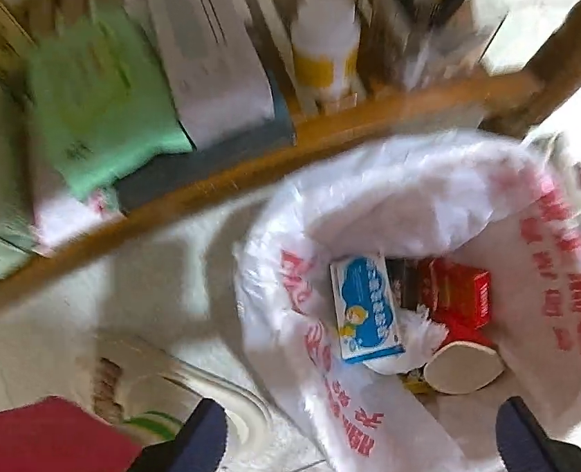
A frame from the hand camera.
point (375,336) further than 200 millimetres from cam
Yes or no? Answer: Yes.
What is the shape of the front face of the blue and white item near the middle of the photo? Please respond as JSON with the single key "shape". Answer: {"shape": "rectangular"}
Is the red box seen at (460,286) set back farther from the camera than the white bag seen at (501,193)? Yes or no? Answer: Yes.
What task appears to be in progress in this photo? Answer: The gripper appears to be placing discarded items into a lined waste container.
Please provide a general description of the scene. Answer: The photo looks down into an open container lined with a white plastic bag bearing red print, which holds a blue and white box, red items, crumpled white material and a pale rounded object. A brown edge runs across the upper part of the view, with various items, including a green one, resting beyond it. Dark gripper tips are visible along the bottom.
